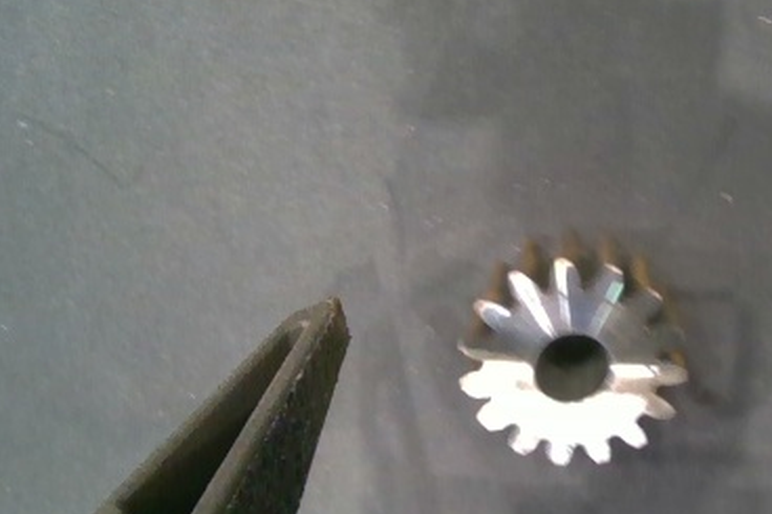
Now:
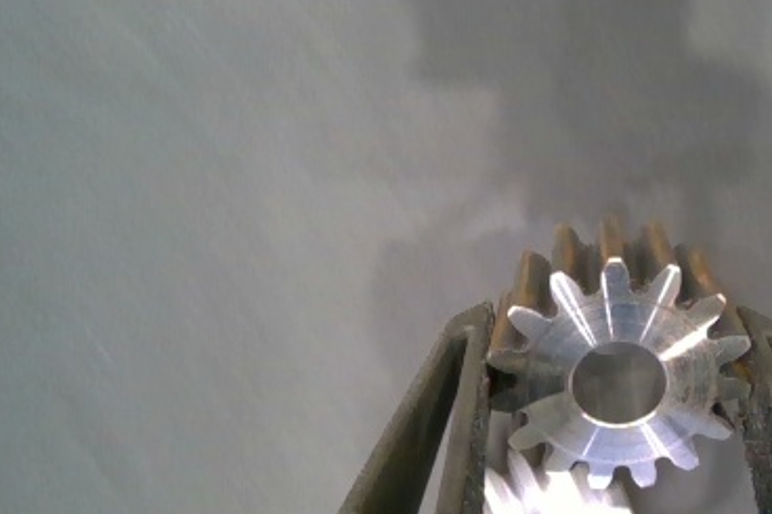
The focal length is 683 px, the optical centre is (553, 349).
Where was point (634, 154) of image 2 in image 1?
out of view
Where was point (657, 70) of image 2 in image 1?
[661, 455]
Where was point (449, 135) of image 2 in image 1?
[459, 493]
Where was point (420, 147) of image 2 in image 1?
[430, 501]
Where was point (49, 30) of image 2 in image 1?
[84, 391]
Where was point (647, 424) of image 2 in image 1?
moved
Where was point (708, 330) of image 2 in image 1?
moved
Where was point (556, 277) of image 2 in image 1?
on the gripper
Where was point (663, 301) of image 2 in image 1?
moved
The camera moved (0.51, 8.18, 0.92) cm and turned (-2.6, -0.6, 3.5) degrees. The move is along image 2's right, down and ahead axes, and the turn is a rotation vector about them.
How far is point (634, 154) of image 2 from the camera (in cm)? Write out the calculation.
In image 1: out of view, so can't triangulate
Depth: about 16.8 cm
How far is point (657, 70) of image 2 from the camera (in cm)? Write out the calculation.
In image 1: (661, 455)
Lens distortion: small
Corrected for the turn = (661, 455) rotated by (2.6, 0.6, -3.5) degrees = (673, 417)
Parallax in y = 417 - 70 = 347 px
Pixels from centre = 417 - 349 = 68 px
Depth = (focal length * move down - pixels from centre * move ahead) / parallax = (683 * 8.18 - 68 * 0.92) / 347 = (5586.94 - 62.56) / 347 = 5524.38 / 347 = 15.9 cm
